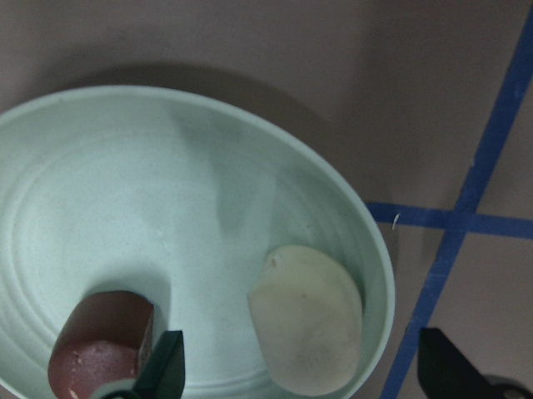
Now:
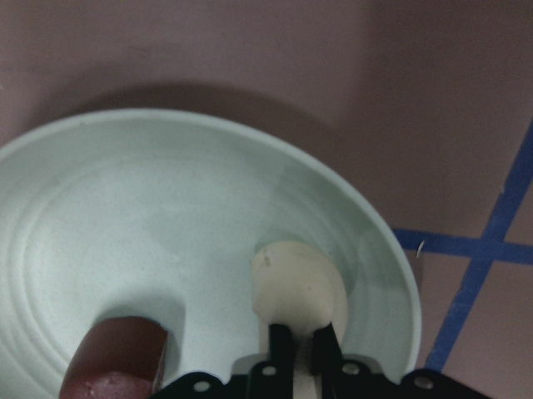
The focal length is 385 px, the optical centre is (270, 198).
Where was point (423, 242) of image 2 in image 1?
[398, 214]
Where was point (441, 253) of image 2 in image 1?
[416, 226]
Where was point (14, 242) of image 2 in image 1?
[2, 219]
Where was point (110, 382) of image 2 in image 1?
[97, 351]
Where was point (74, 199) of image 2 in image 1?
[58, 177]
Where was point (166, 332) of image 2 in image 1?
[152, 306]
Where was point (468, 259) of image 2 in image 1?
[442, 231]
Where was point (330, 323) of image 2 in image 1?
moved
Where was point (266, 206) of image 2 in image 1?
[245, 181]
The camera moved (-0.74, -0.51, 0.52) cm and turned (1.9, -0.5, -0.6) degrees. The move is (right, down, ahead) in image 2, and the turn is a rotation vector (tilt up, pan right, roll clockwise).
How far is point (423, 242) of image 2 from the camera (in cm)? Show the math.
Match in image 1: (398, 214)
Lens distortion: small
With the camera's turn undone = (398, 214) rotated by (-1.9, 0.5, 0.6) degrees = (402, 228)
Disparity in x = 402 − 423 = -21 px
Pixels from centre = 402 − 270 = 132 px
Depth = (focal length × move right − pixels from centre × move ahead) ÷ disparity = (385 × (-0.74) − 132 × 0.52) ÷ (-21) = (-284.9 − 68.64) ÷ (-21) = -353.54 ÷ (-21) = 16.8 cm
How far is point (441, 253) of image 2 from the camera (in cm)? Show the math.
Match in image 1: (416, 226)
Lens distortion: small
With the camera's turn undone = (416, 226) rotated by (-1.9, 0.5, 0.6) degrees = (420, 241)
Disparity in x = 420 − 441 = -21 px
Pixels from centre = 420 − 270 = 150 px
Depth = (focal length × move right − pixels from centre × move ahead) ÷ disparity = (385 × (-0.74) − 150 × 0.52) ÷ (-21) = (-284.9 − 78) ÷ (-21) = -362.9 ÷ (-21) = 17.3 cm
